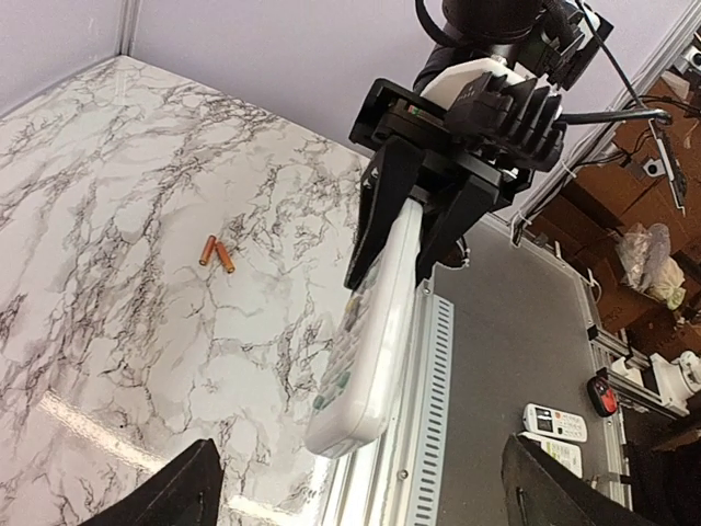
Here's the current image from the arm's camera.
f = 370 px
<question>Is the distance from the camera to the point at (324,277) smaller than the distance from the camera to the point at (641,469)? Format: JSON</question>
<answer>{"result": true}</answer>
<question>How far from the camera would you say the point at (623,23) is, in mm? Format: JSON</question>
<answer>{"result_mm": 446}</answer>
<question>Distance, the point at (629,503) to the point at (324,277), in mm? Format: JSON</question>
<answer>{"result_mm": 681}</answer>
